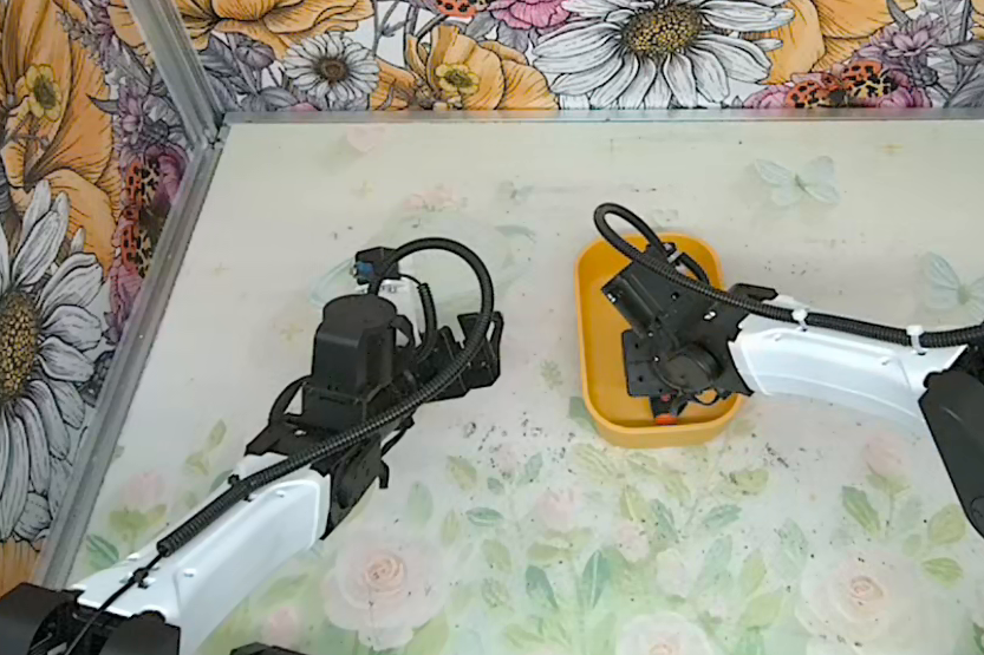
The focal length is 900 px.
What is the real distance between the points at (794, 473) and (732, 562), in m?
0.11
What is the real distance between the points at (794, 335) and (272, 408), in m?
0.40
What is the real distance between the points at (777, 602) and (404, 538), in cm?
36.2
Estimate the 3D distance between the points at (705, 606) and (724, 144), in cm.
60.0
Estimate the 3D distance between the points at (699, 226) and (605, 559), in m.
0.43
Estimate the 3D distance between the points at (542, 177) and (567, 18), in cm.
20.9
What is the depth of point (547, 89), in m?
1.25
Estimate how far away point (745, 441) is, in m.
0.94
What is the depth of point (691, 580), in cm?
84.8
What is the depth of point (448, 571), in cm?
85.5
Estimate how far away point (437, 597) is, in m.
0.84
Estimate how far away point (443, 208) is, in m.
1.14
